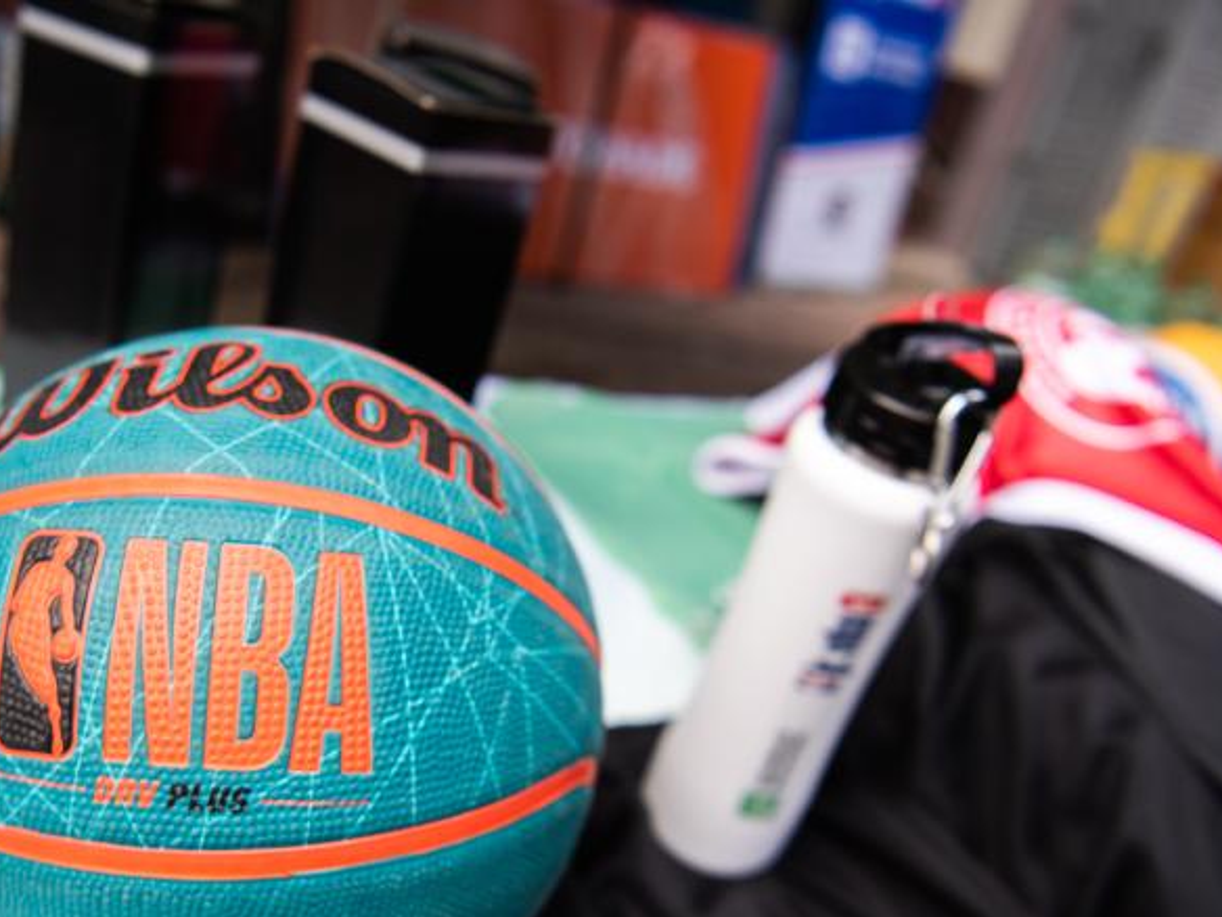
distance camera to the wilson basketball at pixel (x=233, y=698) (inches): 14.5
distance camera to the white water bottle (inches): 20.2
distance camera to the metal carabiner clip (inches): 18.8
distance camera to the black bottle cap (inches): 19.1
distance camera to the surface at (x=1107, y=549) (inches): 24.9
